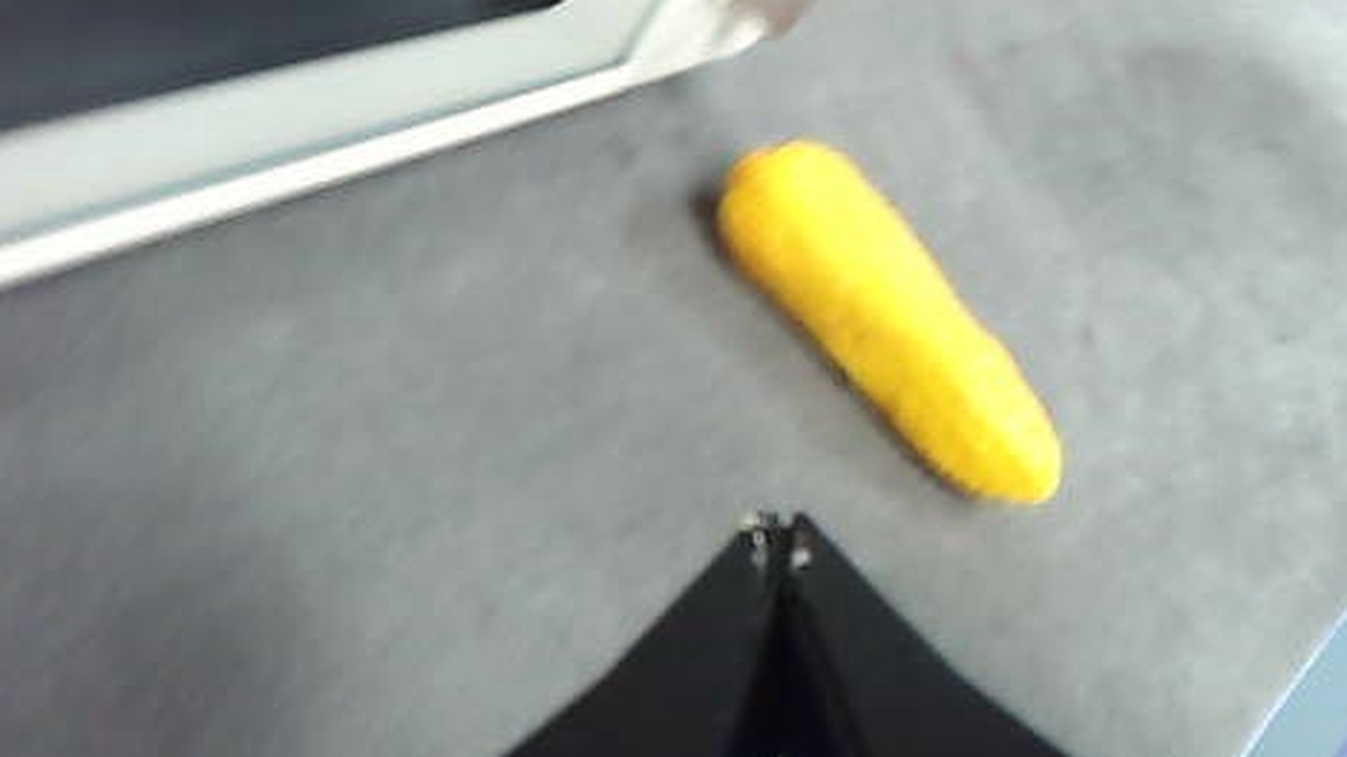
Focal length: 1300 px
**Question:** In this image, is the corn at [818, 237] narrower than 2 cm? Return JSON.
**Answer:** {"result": false}

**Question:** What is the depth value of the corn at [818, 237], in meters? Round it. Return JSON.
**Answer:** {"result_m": 0.38}

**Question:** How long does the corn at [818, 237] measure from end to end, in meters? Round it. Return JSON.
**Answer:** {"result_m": 0.13}

